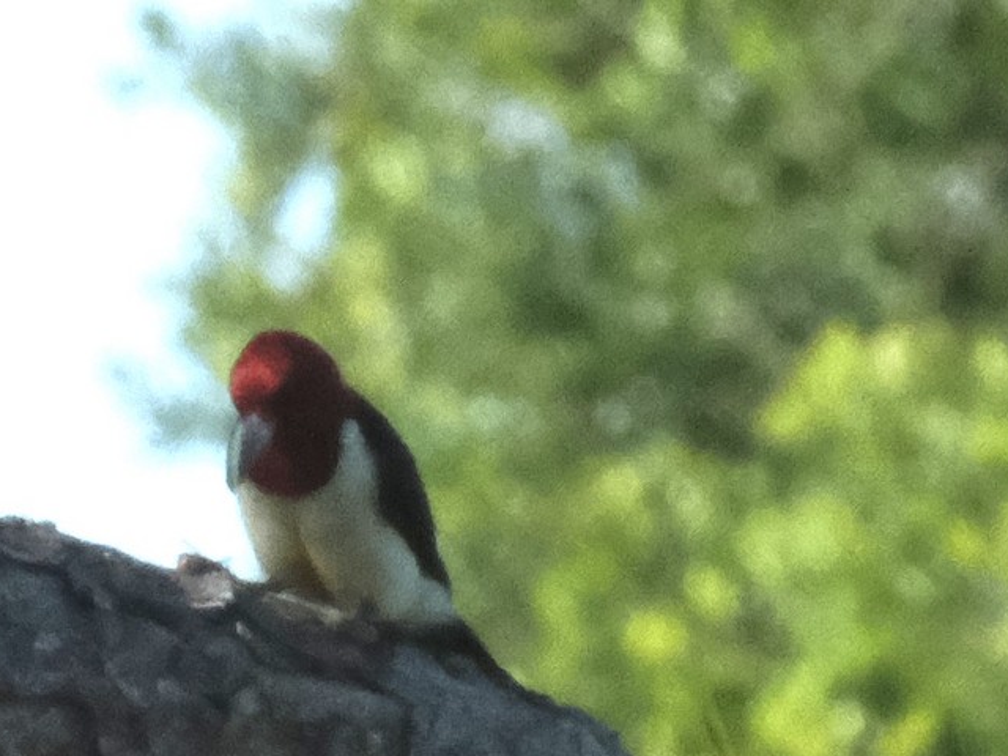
Does the bird near 334,493 fit in 4 cm of space side to side?
[1] No
[2] Yes
1
Tell me the distance from the camera to the bird near 334,493.
[1] 85 cm
[2] 166 cm
[3] 627 cm
[4] 322 cm
2
